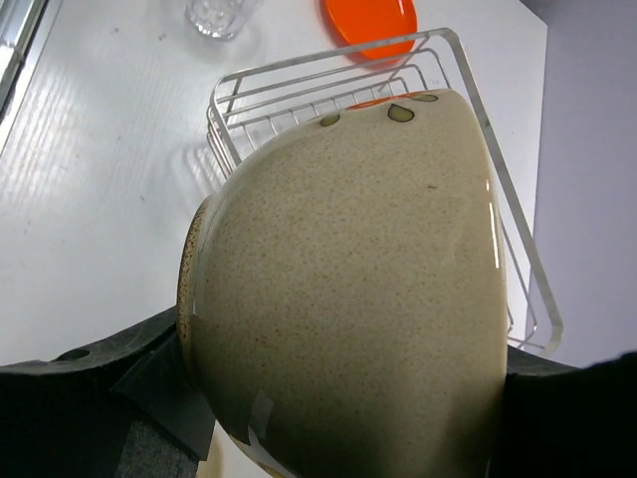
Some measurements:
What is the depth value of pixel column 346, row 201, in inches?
2.6 in
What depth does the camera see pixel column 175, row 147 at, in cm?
38.4 cm
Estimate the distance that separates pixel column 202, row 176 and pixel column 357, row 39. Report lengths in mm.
274 mm
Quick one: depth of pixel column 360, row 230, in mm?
63 mm
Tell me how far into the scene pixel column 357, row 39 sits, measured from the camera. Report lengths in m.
0.499 m
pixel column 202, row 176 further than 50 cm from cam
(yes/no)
No
